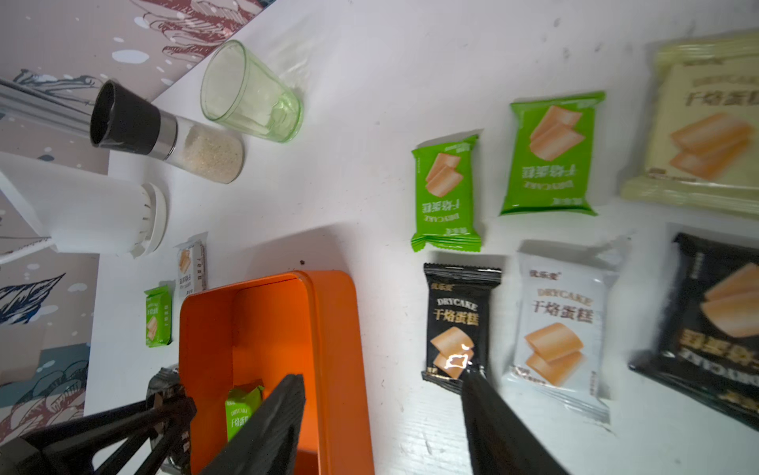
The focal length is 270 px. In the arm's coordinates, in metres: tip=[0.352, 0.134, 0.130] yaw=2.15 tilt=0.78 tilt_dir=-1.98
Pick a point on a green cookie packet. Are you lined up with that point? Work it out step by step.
Green cookie packet: at (554, 134)
Where the gripper would land if it went straight down: (452, 337)
Offset right in the picture: about 0.070 m
Offset up in the picture: about 0.123 m
Picture right, in the arm's axes = (cos(yaw), sin(yaw)) = (cos(2.15), sin(2.15)) = (-0.547, 0.837)
Picture up, in the arm's axes = (-sin(yaw), cos(yaw)) = (-0.837, -0.547)
Move = offset right * picture right + offset up * picture up = 0.070 * (-0.547, 0.837) + 0.123 * (-0.837, -0.547) = (-0.141, -0.009) m
Goal = tip + move = (0.352, 0.134) + (-0.141, -0.009) = (0.211, 0.125) m
Distance to move = sqrt((-0.141)^2 + (-0.009)^2) = 0.141 m
Lined up (within 0.02 m)? 0.141 >= 0.02, so no
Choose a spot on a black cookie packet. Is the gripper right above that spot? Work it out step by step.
Black cookie packet: at (462, 285)
Where the gripper would land if it went straight down: (452, 337)
Offset right in the picture: about 0.008 m
Offset up in the picture: about 0.033 m
Picture right, in the arm's axes = (cos(yaw), sin(yaw)) = (cos(2.15), sin(2.15)) = (-0.547, 0.837)
Picture up, in the arm's axes = (-sin(yaw), cos(yaw)) = (-0.837, -0.547)
Move = offset right * picture right + offset up * picture up = 0.008 * (-0.547, 0.837) + 0.033 * (-0.837, -0.547) = (-0.032, -0.011) m
Goal = tip + move = (0.352, 0.134) + (-0.032, -0.011) = (0.320, 0.123) m
Distance to move = sqrt((-0.032)^2 + (-0.011)^2) = 0.034 m
Lined up (within 0.02 m)? 0.034 >= 0.02, so no
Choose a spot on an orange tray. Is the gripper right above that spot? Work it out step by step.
Orange tray: at (272, 327)
Where the gripper would land if it went straight down: (452, 337)
Offset right in the picture: about -0.197 m
Offset up in the picture: about -0.011 m (measured parallel to the ground, though from here the point appears above the landing spot)
Picture right, in the arm's axes = (cos(yaw), sin(yaw)) = (cos(2.15), sin(2.15)) = (-0.547, 0.837)
Picture up, in the arm's axes = (-sin(yaw), cos(yaw)) = (-0.837, -0.547)
Move = offset right * picture right + offset up * picture up = -0.197 * (-0.547, 0.837) + (-0.011) * (-0.837, -0.547) = (0.117, -0.159) m
Goal = tip + move = (0.352, 0.134) + (0.117, -0.159) = (0.469, -0.025) m
Distance to move = sqrt(0.117^2 + (-0.159)^2) = 0.197 m
Lined up (within 0.02 m)? 0.197 >= 0.02, so no
